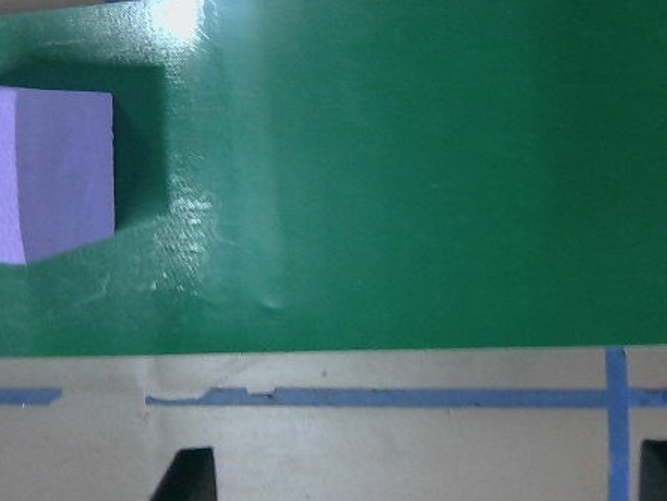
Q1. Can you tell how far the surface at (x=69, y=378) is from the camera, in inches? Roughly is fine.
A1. 16 in

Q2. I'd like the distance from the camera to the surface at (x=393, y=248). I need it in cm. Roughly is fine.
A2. 28 cm

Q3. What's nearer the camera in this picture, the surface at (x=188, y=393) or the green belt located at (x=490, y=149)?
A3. the green belt located at (x=490, y=149)

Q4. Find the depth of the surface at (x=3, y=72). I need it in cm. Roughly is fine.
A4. 30 cm

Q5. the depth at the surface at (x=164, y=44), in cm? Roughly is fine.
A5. 29 cm

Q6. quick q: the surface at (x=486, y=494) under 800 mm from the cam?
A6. yes

